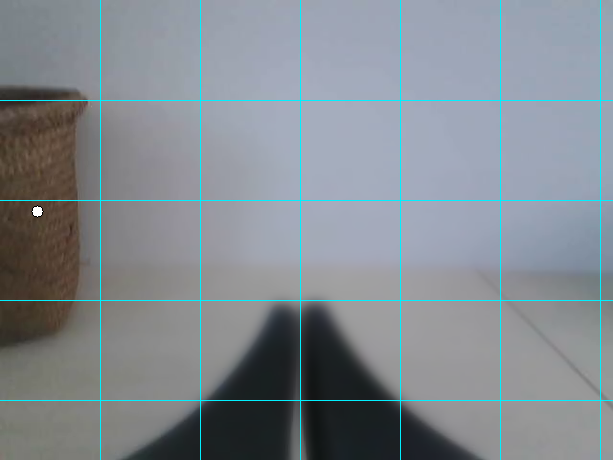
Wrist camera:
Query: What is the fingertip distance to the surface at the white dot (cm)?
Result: 44.1 centimetres.
